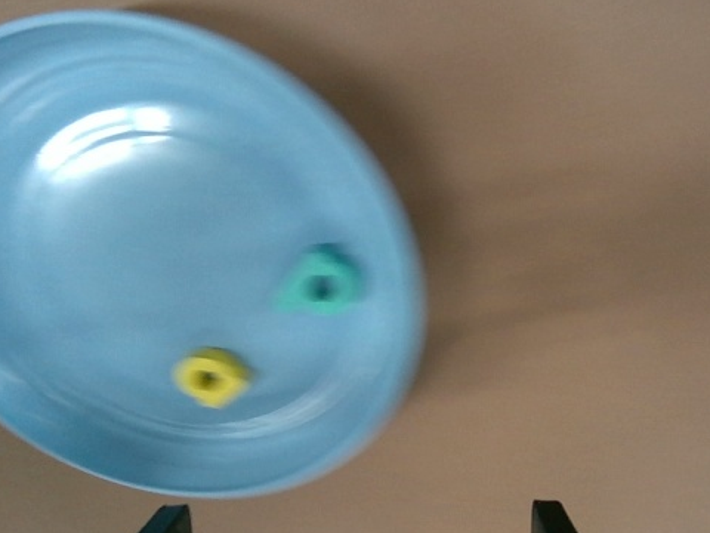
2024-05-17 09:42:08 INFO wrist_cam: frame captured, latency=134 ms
The blue plate seen at 102,202: more than 15 inches from the lens or not? Answer in JSON.
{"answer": false}
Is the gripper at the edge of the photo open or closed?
It is open, with its two tips well apart.
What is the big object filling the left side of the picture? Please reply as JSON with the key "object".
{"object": "plate"}
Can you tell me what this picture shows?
A slightly blurry view from above shows a light blue plate holding a yellow piece and a green piece, each with a hole, on a plain brown surface, with two dark gripper tips at the bottom edge.
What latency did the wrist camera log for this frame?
134 ms
